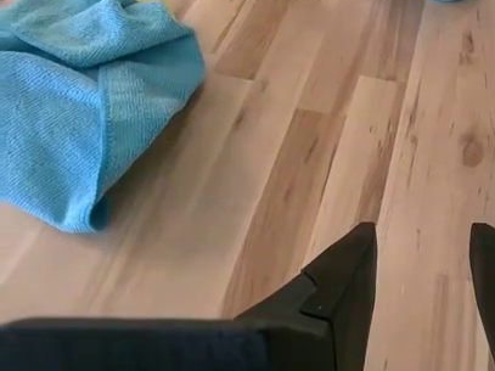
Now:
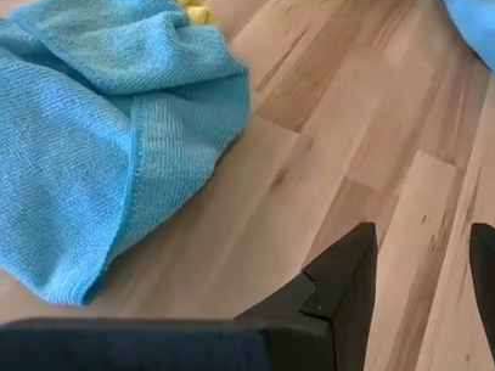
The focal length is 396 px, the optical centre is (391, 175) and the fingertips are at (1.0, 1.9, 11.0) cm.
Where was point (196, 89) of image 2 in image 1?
[151, 54]
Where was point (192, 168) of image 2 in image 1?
[154, 111]
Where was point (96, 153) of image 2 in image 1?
[77, 113]
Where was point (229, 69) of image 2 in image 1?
[175, 32]
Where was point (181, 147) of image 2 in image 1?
[143, 97]
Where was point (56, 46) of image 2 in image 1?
[29, 37]
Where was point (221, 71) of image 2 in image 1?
[168, 34]
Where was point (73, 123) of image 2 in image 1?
[54, 92]
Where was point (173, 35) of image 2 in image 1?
[120, 11]
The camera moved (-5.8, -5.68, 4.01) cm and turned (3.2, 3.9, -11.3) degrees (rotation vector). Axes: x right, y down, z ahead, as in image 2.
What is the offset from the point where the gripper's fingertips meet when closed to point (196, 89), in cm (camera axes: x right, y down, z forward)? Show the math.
Same point in image 1: (151, 54)
Lens distortion: small
Without the rotation = (151, 54) rotated by (-3.2, -3.9, 11.3) degrees = (145, 25)
Disparity in y = 25 − 89 = -64 px
Pixels from centre = 25 − 175 = -150 px
Depth = (focal length × move down − pixels from centre × move ahead) ÷ disparity = (396 × (-5.68) − (-150) × 4.01) ÷ (-64) = (-2249.28 − (-601.5)) ÷ (-64) = -1647.78 ÷ (-64) = 25.7 cm
Right of the camera ≈ -12.8 cm
Down from the camera ≈ -5.7 cm
Offset = (right, down, depth) − fingertips = (-12.8, -5.7, 25.7) − (1.0, 1.9, 11.0) = (-13.8, -7.6, 14.7) cm
Would the fingertips close on that exact spot? no
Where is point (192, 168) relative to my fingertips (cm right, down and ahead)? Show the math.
Same point in image 1: (154, 111)
Lens distortion: small
Without the rotation = (154, 111) rotated by (-3.2, -3.9, 11.3) degrees = (135, 82)
Disparity in y = 82 − 168 = -86 px
Pixels from centre = 82 − 175 = -93 px
Depth = (focal length × move down − pixels from centre × move ahead) ÷ disparity = (396 × (-5.68) − (-93) × 4.01) ÷ (-86) = (-2249.28 − (-372.93)) ÷ (-86) = -1876.35 ÷ (-86) = 21.8 cm
Right of the camera = (x − centre x) × depth ÷ focal length = (192 − 391) × 21.8 ÷ 396 = -11.0 cm
Down from the camera = (y − centre y) × depth ÷ focal length = (168 − 175) × 21.8 ÷ 396 = -0.4 cm
Offset = (right, down, depth) − fingertips = (-11.0, -0.4, 21.8) − (1.0, 1.9, 11.0) = (-12.0, -2.3, 10.8) cm
Would the fingertips close on that exact spot? no
